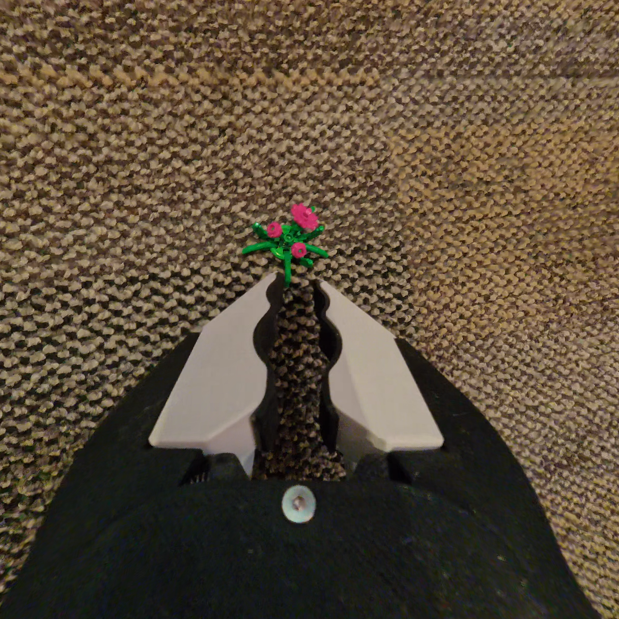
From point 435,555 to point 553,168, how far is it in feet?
0.90

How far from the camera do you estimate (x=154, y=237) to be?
15.0 cm

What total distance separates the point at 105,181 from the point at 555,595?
0.21 meters

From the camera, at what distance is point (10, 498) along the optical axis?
0.13 metres

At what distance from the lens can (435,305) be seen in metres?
0.19

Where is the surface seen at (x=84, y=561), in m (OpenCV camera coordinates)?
(-0.035, 0.039, 0.043)

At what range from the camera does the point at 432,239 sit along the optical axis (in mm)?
189

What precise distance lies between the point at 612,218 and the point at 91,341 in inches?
14.25

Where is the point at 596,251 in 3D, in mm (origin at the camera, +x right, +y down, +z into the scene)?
(216, -44, 219)

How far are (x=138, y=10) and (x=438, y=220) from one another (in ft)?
0.68

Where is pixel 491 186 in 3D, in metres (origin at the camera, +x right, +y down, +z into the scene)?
(0.125, -0.085, 0.199)

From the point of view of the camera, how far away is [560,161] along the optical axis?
216 millimetres

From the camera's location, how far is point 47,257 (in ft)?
0.45

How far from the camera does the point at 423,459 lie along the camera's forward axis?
62mm

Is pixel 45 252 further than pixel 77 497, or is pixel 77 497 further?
pixel 45 252

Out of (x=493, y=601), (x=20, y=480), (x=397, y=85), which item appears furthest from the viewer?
(x=397, y=85)

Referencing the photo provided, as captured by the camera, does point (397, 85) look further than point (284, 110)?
Yes

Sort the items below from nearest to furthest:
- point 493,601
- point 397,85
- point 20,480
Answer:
1. point 493,601
2. point 20,480
3. point 397,85

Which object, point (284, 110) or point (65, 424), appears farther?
point (284, 110)

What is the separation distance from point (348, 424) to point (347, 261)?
0.12 meters

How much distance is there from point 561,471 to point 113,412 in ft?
0.91

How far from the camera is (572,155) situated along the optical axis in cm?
21.9

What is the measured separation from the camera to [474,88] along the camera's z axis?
200 millimetres
